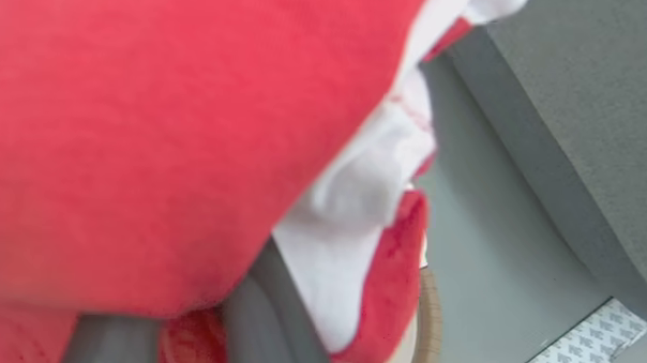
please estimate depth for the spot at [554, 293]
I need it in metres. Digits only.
0.551
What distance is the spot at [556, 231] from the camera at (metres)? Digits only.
0.575
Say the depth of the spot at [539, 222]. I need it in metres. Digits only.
0.572
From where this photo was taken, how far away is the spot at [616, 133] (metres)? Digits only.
0.421
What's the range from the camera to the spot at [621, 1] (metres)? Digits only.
0.384
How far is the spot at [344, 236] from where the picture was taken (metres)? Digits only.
0.097
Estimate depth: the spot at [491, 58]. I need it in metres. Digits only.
0.482
